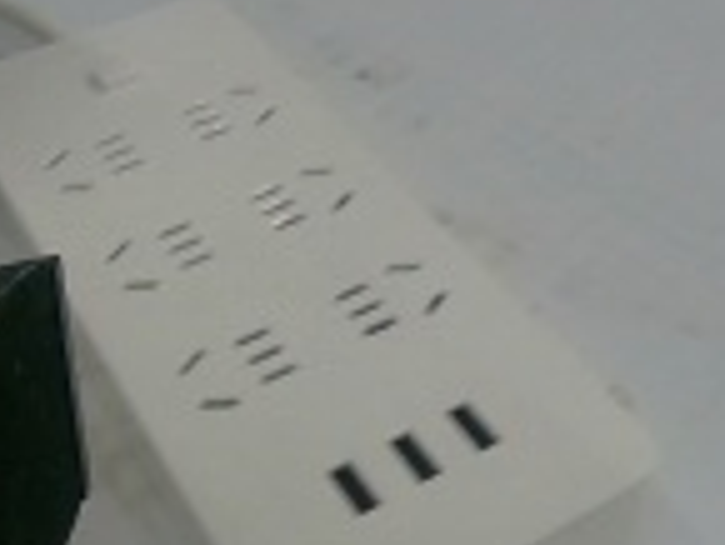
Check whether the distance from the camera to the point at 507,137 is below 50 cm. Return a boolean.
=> True
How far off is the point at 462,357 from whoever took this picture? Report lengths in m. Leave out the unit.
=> 0.233
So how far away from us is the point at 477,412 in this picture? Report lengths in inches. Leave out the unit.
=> 8.7
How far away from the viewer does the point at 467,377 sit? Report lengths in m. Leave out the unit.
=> 0.229
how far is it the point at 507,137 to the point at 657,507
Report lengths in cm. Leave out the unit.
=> 13.8
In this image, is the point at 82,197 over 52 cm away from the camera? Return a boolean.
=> False
